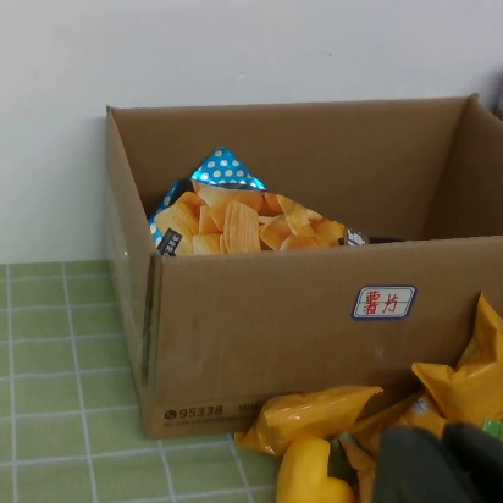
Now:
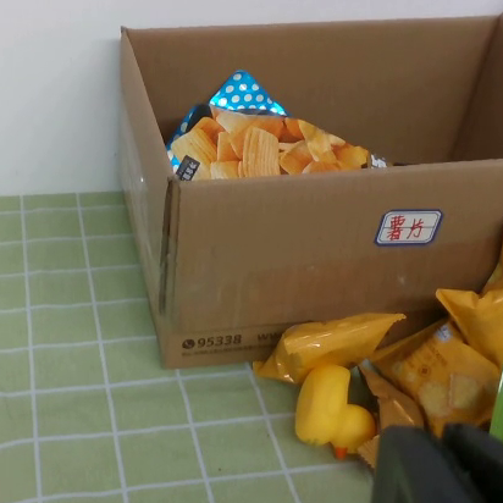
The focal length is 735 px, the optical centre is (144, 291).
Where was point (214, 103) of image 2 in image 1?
[196, 177]
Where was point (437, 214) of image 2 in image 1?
[411, 289]
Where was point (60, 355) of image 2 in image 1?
[42, 425]
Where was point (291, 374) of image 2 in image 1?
[272, 445]
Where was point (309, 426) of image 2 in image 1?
[290, 499]
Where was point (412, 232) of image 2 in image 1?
[387, 307]
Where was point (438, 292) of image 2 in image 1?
[414, 365]
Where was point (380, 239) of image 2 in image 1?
[356, 313]
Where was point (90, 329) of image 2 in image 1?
[73, 398]
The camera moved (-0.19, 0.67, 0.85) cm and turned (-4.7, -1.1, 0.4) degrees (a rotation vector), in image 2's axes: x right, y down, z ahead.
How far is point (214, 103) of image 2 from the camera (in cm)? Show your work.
Same point in image 1: (196, 177)
Lens distortion: small
With the camera's turn undone = (196, 177) rotated by (4.7, 1.1, -0.4) degrees = (210, 114)
Parallax in y = 114 − 103 = 11 px
Pixels from centre = 114 − 291 = -177 px
Depth = (focal length × move down − pixels from centre × move ahead) / parallax = (735 × 0.67 − (-177) × 0.85) / 11 = (492.45 − (-150.45)) / 11 = 642.9 / 11 = 58.4 cm
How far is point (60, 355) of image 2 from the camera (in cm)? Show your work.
Same point in image 1: (42, 425)
Lens distortion: small
With the camera's turn undone = (42, 425) rotated by (4.7, 1.1, -0.4) degrees = (58, 364)
Parallax in y = 364 − 355 = 9 px, too small to triangulate
Estimated depth ≈ 50.7 cm
